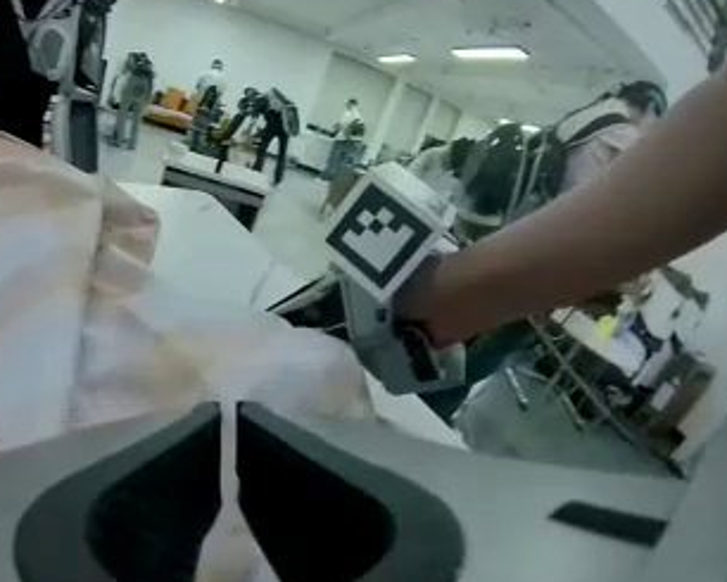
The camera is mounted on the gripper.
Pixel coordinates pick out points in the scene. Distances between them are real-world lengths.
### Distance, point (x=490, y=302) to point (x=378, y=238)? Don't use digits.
three inches

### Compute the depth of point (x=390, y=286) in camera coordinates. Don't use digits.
ten inches

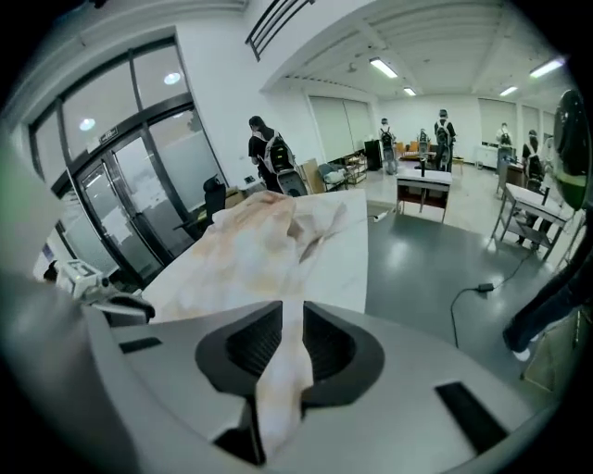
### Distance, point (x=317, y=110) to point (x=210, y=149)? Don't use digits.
one hundred eleven inches

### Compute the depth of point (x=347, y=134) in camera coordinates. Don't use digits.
one hundred forty-nine inches

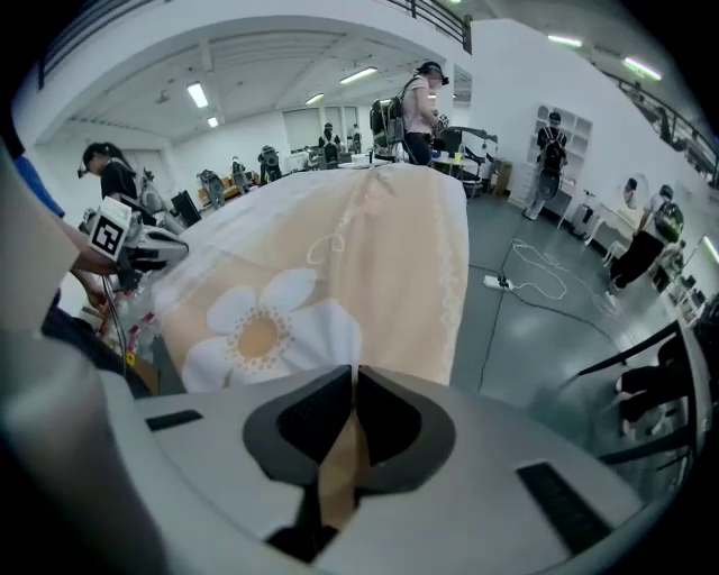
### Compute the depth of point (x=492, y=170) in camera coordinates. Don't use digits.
eighty-seven inches

